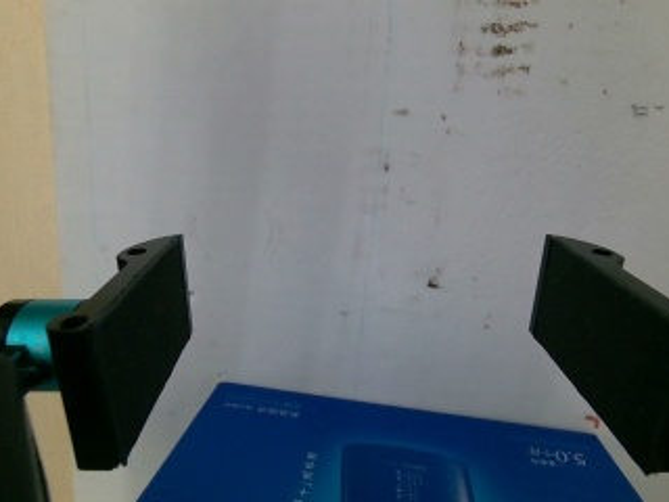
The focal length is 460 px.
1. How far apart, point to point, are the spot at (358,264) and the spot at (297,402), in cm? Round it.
Around 10 centimetres, point to point.
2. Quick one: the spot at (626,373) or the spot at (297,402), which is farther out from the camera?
The spot at (297,402), I'd say.
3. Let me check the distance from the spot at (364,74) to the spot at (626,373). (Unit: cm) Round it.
21 centimetres
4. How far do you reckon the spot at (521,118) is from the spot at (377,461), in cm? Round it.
Best guess: 20 centimetres.
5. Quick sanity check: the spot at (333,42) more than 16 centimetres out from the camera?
Yes
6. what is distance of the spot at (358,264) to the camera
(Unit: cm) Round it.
Roughly 28 centimetres from the viewpoint.
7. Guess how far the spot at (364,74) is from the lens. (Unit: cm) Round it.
Maybe 25 centimetres.
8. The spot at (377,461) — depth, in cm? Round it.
Somewhere near 24 centimetres.
